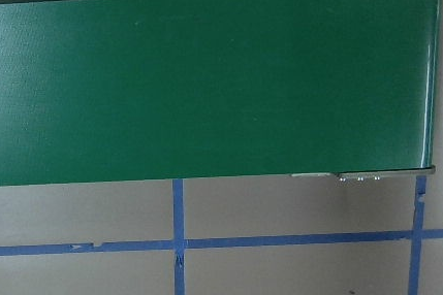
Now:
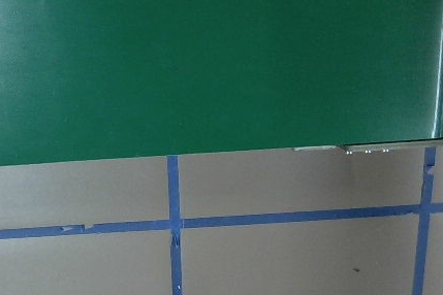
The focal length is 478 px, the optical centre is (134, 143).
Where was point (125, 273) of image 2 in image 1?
[131, 291]
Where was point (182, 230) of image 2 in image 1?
[185, 250]
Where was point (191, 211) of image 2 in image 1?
[194, 233]
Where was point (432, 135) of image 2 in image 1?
[420, 165]
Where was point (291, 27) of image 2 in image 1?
[289, 64]
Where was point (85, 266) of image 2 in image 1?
[92, 283]
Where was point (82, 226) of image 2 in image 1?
[90, 244]
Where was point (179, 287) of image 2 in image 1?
out of view
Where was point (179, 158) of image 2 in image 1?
[184, 182]
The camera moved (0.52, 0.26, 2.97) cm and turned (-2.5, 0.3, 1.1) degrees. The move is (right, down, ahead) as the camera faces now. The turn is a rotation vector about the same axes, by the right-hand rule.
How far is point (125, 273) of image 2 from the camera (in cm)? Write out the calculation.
Match in image 1: (131, 291)
Lens distortion: small
Without the rotation = (131, 291) rotated by (2.5, -0.3, -1.1) degrees = (131, 268)
Disparity in x = 131 - 125 = 6 px, too small to triangulate
Estimated depth: about 47.7 cm
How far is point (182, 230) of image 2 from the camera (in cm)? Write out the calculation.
Match in image 1: (185, 250)
Lens distortion: small
Without the rotation = (185, 250) rotated by (2.5, -0.3, -1.1) degrees = (184, 227)
Disparity in y = 227 - 230 = -3 px, too small to triangulate
Estimated depth: about 46.4 cm
